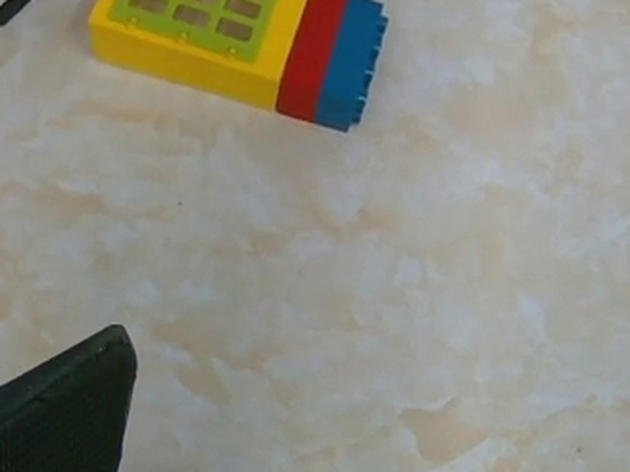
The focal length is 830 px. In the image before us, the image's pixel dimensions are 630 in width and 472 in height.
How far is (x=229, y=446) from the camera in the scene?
37.8 cm

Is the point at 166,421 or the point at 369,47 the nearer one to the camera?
the point at 166,421

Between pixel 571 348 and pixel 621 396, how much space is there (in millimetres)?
34

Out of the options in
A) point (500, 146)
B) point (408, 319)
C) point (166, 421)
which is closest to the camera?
point (166, 421)

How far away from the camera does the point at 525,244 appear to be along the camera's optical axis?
429 millimetres

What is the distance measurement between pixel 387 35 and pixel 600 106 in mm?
130

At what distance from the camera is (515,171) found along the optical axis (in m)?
0.445

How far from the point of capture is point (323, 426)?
1.261 ft

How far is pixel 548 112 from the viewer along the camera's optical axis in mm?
461

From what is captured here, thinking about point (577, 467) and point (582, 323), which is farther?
point (582, 323)

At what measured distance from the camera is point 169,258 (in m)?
0.407

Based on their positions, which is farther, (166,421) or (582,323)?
(582,323)

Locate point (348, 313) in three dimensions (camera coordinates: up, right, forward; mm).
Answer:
(-38, 17, 406)

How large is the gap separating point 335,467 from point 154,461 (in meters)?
0.080

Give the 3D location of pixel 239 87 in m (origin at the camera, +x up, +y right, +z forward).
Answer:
(0.076, -0.038, 0.429)

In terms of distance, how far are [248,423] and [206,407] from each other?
2.0cm

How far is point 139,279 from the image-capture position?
401 mm

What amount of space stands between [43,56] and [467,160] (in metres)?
0.228

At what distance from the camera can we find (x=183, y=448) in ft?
1.231

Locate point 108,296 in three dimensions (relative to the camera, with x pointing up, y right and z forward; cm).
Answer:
(-2.8, -9.5, 39.7)

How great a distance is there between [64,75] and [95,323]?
0.133 meters

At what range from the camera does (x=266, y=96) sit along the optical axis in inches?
16.92

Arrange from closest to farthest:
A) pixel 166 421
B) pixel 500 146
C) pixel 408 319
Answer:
pixel 166 421
pixel 408 319
pixel 500 146
